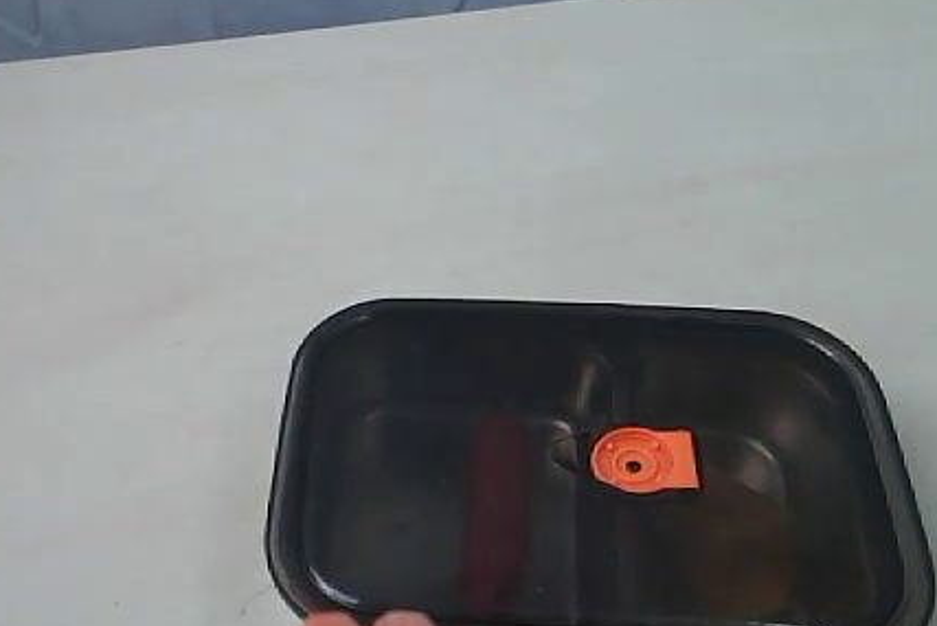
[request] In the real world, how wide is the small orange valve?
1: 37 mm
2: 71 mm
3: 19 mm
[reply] 1
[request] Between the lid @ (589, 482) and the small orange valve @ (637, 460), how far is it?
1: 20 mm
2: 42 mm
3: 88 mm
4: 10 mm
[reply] 1
